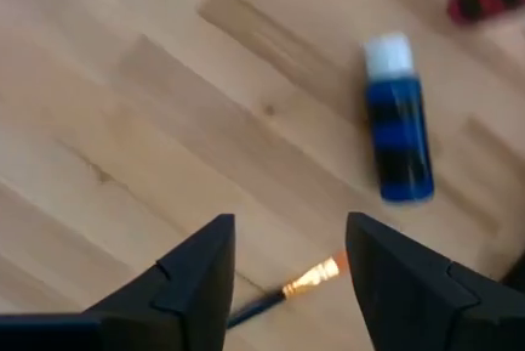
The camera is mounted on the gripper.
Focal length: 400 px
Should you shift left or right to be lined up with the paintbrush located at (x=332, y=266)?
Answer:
Right for the paintbrush located at (x=332, y=266).
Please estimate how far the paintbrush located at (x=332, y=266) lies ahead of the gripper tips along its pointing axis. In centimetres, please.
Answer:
I'd say 13.9 cm.
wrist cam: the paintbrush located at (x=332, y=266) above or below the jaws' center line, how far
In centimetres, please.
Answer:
Estimate: 10.8 cm down.
